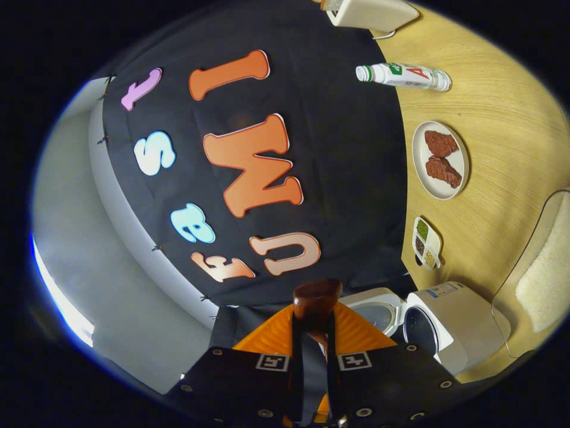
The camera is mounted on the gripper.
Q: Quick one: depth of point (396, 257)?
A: 95.1 cm
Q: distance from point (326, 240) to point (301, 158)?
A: 44.8 cm
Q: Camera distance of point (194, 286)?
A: 123.0 cm
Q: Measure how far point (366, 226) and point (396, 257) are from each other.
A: 39.1 cm
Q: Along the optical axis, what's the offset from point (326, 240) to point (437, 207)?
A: -44.7 cm
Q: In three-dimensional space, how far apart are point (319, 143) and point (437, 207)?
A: 44.6 cm
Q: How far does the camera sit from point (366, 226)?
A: 80.3 cm
